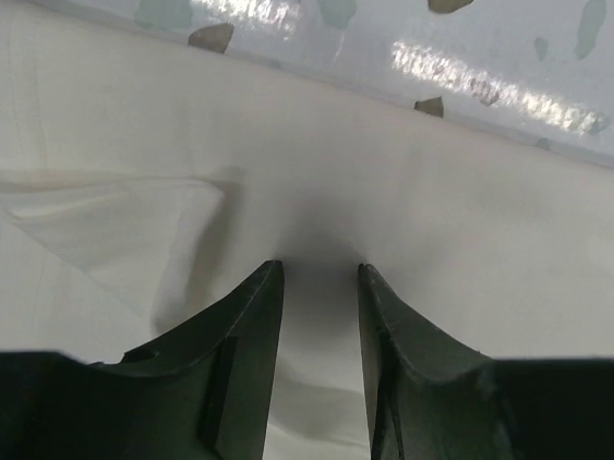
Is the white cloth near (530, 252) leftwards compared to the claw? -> Nope
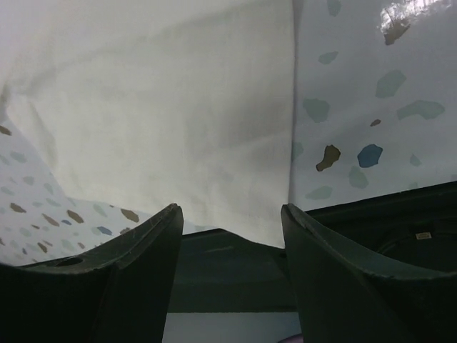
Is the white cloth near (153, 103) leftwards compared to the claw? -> Yep
